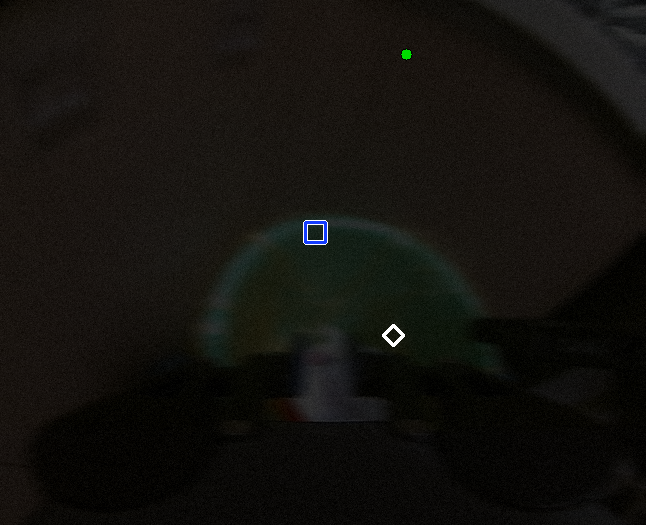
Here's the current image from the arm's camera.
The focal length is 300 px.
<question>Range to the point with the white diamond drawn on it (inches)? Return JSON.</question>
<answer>{"answer_in": 17.3}</answer>
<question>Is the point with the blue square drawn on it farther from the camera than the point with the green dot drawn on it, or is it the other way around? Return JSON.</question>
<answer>{"answer": "point with the blue square drawn on it"}</answer>
